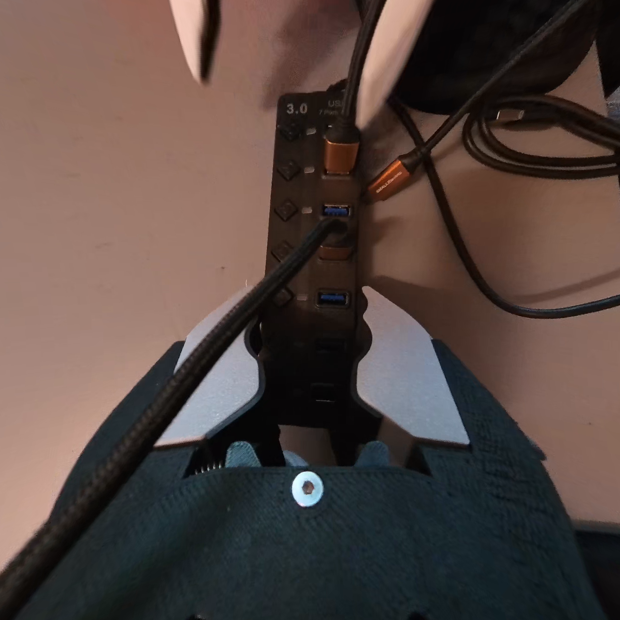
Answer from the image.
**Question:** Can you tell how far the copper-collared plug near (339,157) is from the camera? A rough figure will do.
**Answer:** The depth is 0.12 metres.

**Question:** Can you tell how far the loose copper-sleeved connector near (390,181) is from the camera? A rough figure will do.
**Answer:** The depth is 0.14 metres.

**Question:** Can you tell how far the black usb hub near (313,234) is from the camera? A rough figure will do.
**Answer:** The depth is 0.11 metres.

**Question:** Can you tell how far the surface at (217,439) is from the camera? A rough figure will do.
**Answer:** The depth is 0.06 metres.

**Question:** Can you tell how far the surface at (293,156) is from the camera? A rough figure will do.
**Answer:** The depth is 0.13 metres.

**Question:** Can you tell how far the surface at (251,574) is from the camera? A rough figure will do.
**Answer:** The depth is 0.04 metres.

